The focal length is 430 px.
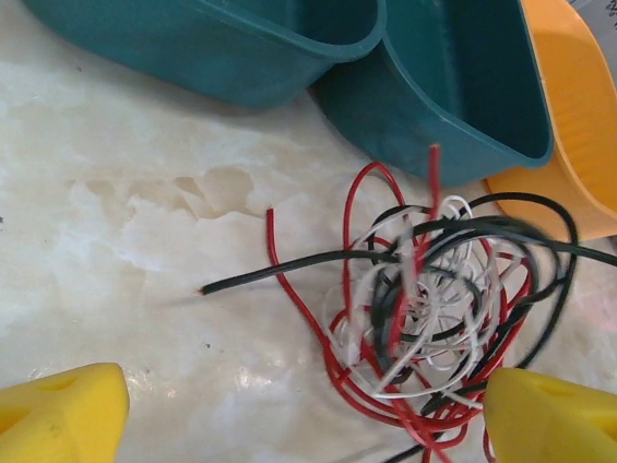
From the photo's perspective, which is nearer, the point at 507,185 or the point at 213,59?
the point at 213,59

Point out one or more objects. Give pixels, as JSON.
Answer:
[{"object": "black cable", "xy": [288, 268]}, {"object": "whitish cable", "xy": [420, 394]}, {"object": "red cable", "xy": [272, 236]}]

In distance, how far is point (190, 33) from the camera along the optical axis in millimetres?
158

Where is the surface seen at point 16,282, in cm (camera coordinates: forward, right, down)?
(14.4, -9.9, 1.7)

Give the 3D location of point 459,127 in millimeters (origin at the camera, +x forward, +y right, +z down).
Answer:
(218, 77, -53)

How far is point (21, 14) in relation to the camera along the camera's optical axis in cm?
17.3

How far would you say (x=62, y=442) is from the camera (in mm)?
71

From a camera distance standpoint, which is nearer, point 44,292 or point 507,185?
point 44,292

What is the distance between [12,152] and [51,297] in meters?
0.056

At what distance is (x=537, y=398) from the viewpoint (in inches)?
2.99

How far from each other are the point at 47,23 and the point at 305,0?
15.1cm

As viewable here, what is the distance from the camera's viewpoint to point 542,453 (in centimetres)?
7.4

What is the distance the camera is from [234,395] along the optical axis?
0.175 meters

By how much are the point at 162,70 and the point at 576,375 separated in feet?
1.187

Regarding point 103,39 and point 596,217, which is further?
point 596,217

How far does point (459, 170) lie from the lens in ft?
0.894

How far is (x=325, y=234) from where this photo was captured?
0.232m

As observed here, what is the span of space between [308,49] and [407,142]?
98 mm
